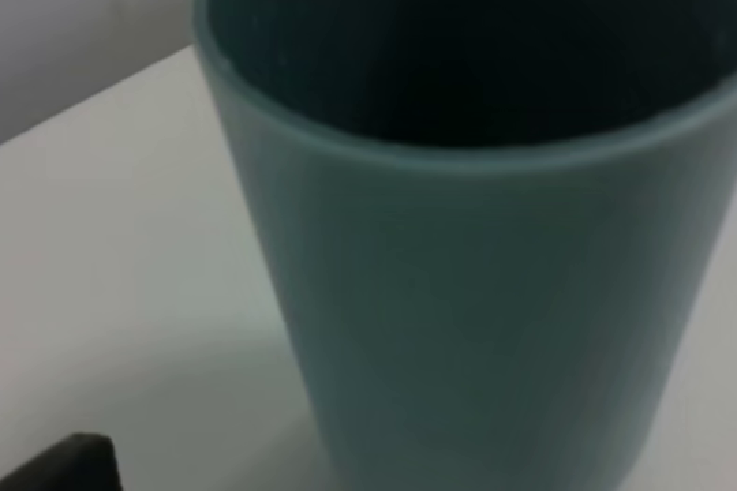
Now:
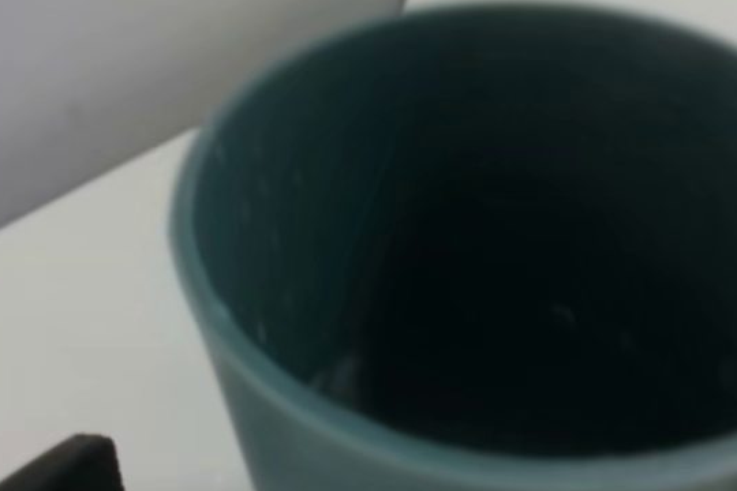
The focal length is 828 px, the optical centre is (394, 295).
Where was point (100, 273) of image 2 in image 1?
[141, 152]
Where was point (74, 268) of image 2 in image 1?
[119, 148]
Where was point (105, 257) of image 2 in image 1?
[146, 138]
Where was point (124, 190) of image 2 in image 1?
[162, 82]
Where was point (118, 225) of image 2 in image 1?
[156, 112]
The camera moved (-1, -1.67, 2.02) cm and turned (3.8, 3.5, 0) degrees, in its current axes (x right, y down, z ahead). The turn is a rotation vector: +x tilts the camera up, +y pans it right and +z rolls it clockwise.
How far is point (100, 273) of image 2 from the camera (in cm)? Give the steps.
Same point in image 1: (141, 152)
Lens distortion: small
Corrected for the turn = (141, 152) rotated by (-3.8, -3.5, 0) degrees = (87, 206)
Parallax in y = 206 - 273 = -67 px
Pixels from centre = 206 - 295 = -89 px
Depth = (focal length * move down - pixels from centre * move ahead) / parallax = (828 * (-1.67) - (-89) * 2.02) / (-67) = (-1382.76 - (-179.78)) / (-67) = -1202.98 / (-67) = 18.0 cm
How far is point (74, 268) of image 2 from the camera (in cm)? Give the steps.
Same point in image 1: (119, 148)
Lens distortion: small
Corrected for the turn = (119, 148) rotated by (-3.8, -3.5, 0) degrees = (65, 201)
Parallax in y = 201 - 268 = -67 px
Pixels from centre = 201 - 295 = -94 px
Depth = (focal length * move down - pixels from centre * move ahead) / parallax = (828 * (-1.67) - (-94) * 2.02) / (-67) = (-1382.76 - (-189.88)) / (-67) = -1192.88 / (-67) = 17.8 cm
